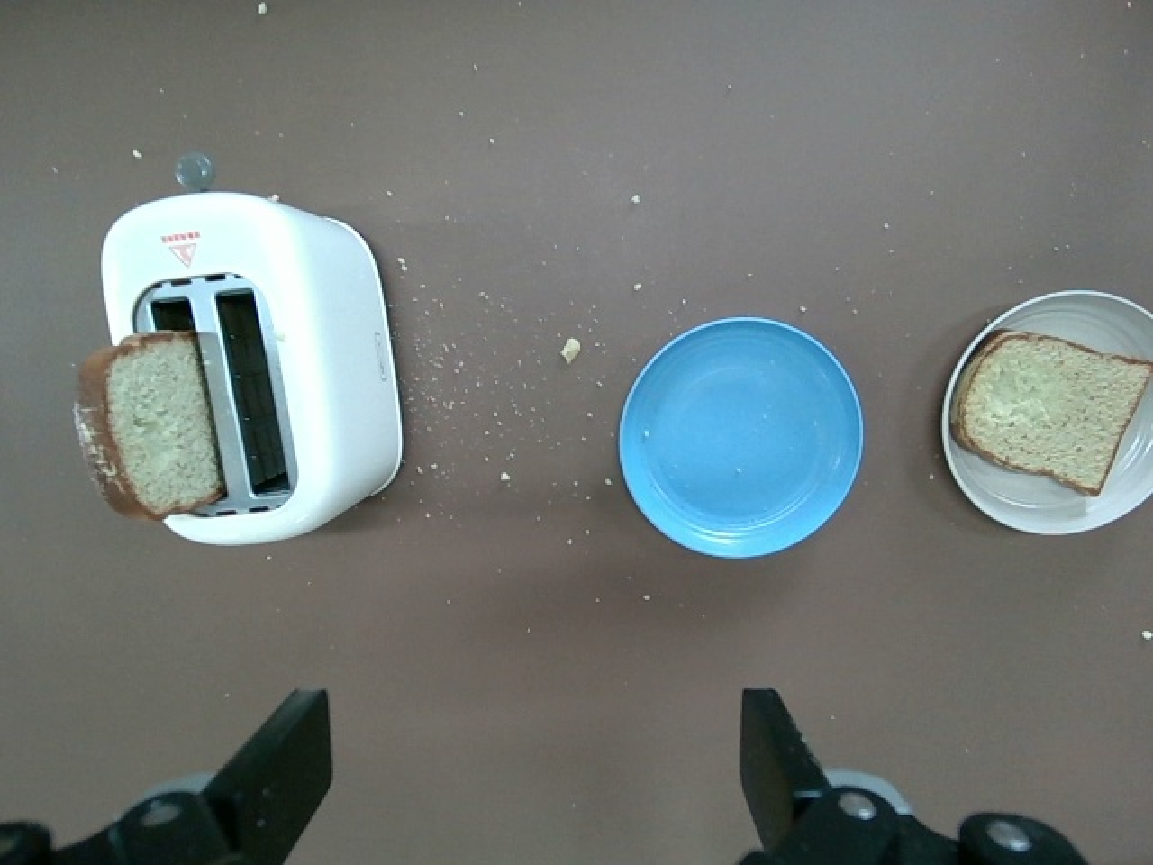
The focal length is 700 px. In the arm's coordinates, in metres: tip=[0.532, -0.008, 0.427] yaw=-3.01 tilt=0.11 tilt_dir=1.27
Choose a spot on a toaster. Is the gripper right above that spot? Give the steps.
Toaster: pixel (274, 283)
Going straight down, the gripper lands at: (593, 419)
Gap right in the picture ≈ -0.185 m
Gap up in the picture ≈ 0.111 m
Picture right, in the arm's axes = (cos(yaw), sin(yaw)) = (cos(-3.01), sin(-3.01)) = (-0.991, -0.131)
Picture up, in the arm's axes = (-sin(yaw), cos(yaw)) = (0.131, -0.991)
Move = gap right * picture right + gap up * picture up = -0.185 * (-0.991, -0.131) + 0.111 * (0.131, -0.991) = (0.198, -0.086) m
Goal = tip + move = (0.532, -0.008) + (0.198, -0.086) = (0.730, -0.094) m
Distance to move = sqrt(0.198^2 + (-0.086)^2) = 0.216 m
Lined up (within 0.02 m)? 0.216 >= 0.02, so no
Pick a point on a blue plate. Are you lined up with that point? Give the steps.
Blue plate: pixel (743, 427)
Going straight down, the gripper lands at: (593, 419)
Gap right in the picture ≈ 0.125 m
Gap up in the picture ≈ -0.008 m
Picture right, in the arm's axes = (cos(yaw), sin(yaw)) = (cos(-3.01), sin(-3.01)) = (-0.991, -0.131)
Picture up, in the arm's axes = (-sin(yaw), cos(yaw)) = (0.131, -0.991)
Move = gap right * picture right + gap up * picture up = 0.125 * (-0.991, -0.131) + (-0.008) * (0.131, -0.991) = (-0.125, -0.008) m
Goal = tip + move = (0.532, -0.008) + (-0.125, -0.008) = (0.407, -0.016) m
Distance to move = sqrt((-0.125)^2 + (-0.008)^2) = 0.125 m
Lined up (within 0.02 m)? 0.125 >= 0.02, so no
